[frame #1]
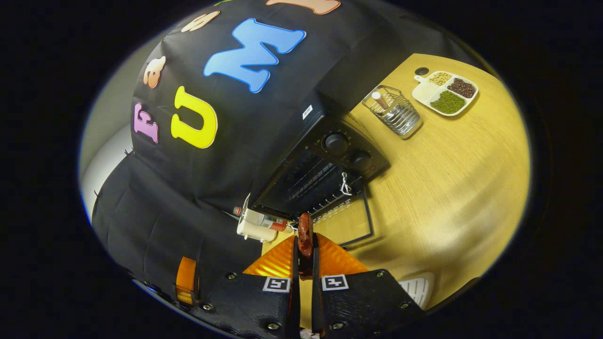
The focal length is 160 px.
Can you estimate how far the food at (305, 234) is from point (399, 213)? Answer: Approximately 0.196 metres
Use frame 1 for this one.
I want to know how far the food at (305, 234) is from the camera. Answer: Approximately 0.109 metres
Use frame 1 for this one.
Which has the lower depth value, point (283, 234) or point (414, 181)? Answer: Point (414, 181)
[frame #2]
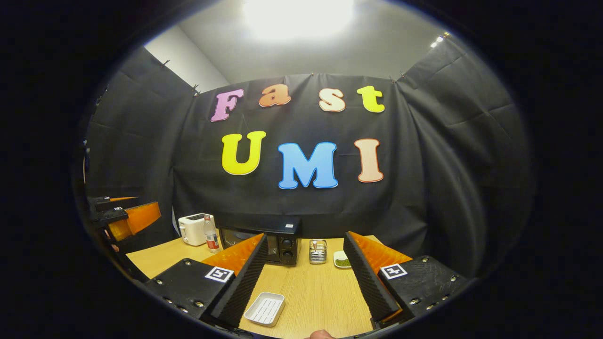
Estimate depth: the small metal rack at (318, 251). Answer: Approximately 0.552 metres
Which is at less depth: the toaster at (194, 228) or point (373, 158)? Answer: The toaster at (194, 228)
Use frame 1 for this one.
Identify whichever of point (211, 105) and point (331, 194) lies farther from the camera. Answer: Point (211, 105)
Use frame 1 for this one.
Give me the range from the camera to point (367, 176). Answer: Approximately 0.291 metres
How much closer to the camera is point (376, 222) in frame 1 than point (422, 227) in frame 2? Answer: 0.460 metres
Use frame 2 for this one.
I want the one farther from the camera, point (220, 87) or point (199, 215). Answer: Point (220, 87)
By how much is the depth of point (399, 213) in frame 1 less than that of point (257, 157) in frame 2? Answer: 0.675 metres
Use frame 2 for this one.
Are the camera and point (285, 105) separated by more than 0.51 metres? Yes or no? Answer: Yes
